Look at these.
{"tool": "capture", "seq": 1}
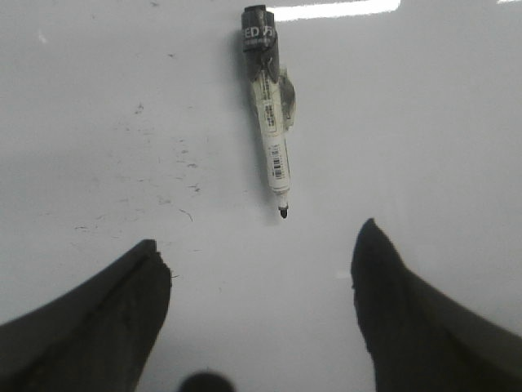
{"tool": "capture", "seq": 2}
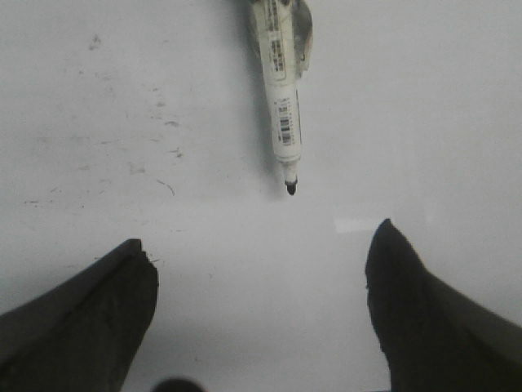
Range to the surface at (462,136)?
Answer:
23 cm.
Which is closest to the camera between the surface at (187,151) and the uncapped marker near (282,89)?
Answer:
The uncapped marker near (282,89).
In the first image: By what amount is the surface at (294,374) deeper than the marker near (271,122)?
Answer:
10 cm.
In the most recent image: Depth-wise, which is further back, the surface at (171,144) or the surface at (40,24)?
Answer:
The surface at (171,144).
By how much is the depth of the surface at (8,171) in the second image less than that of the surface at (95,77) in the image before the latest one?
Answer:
4 cm.
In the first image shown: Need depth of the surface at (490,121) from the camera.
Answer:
29 cm.
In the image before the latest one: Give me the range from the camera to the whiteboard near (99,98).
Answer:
26 cm.
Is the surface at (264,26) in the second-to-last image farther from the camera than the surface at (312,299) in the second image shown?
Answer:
No.
